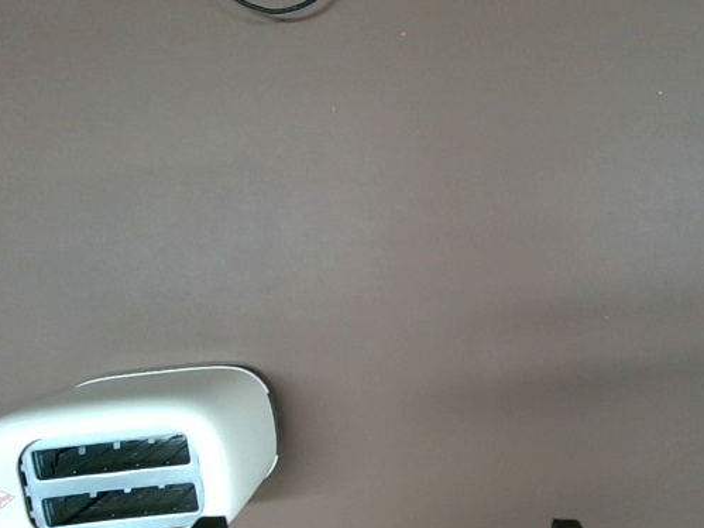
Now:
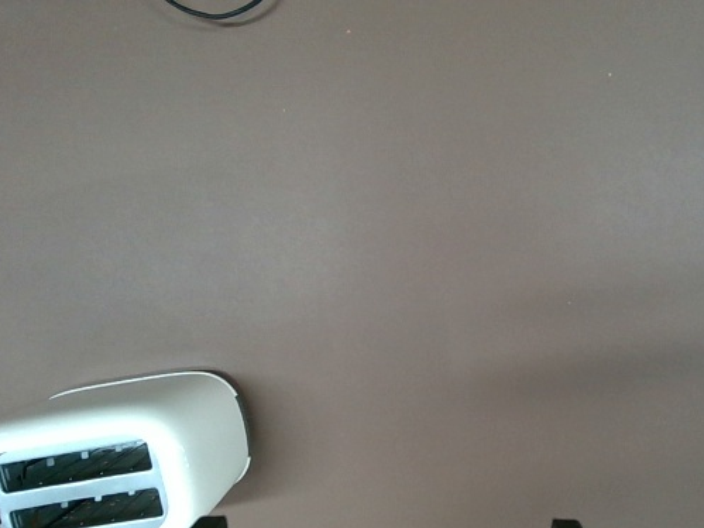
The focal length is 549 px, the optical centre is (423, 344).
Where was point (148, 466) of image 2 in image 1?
[186, 460]
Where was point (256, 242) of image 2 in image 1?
[296, 239]
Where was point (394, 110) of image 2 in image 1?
[444, 115]
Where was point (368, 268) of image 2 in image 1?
[408, 272]
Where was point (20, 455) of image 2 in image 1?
[55, 442]
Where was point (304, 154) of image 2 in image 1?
[350, 154]
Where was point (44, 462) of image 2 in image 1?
[75, 450]
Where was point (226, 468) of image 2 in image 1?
[257, 465]
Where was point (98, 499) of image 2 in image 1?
[127, 490]
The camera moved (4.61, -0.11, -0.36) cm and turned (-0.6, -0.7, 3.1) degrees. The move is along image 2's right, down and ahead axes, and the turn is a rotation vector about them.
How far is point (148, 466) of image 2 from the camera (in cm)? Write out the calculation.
Match in image 1: (186, 460)
Lens distortion: small
Without the rotation = (186, 460) rotated by (0.6, 0.7, -3.1) degrees = (201, 466)
Disparity in x = 201 - 148 = 53 px
Pixels from centre = 201 - 423 = -222 px
Depth = (focal length * move right - pixels from centre * move ahead) / disparity = (549 * 4.61 - (-222) * (-0.36)) / 53 = (2530.89 - 79.92) / 53 = 2450.97 / 53 = 46.2 cm
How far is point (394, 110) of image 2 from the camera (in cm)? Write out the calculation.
Match in image 1: (444, 115)
Lens distortion: small
Without the rotation = (444, 115) rotated by (0.6, 0.7, -3.1) degrees = (438, 107)
Disparity in x = 438 - 394 = 44 px
Pixels from centre = 438 - 423 = 15 px
Depth = (focal length * move right - pixels from centre * move ahead) / disparity = (549 * 4.61 - 15 * (-0.36)) / 44 = (2530.89 - (-5.4)) / 44 = 2536.29 / 44 = 57.6 cm
